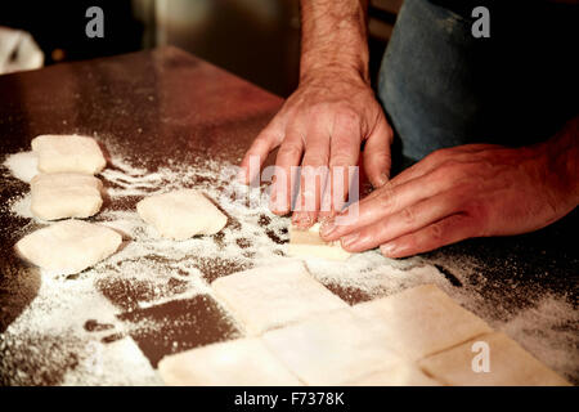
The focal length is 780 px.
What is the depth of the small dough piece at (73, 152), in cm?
60.5
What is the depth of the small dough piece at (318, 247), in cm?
53.6
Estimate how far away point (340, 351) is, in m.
0.455
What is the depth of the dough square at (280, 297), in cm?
49.0
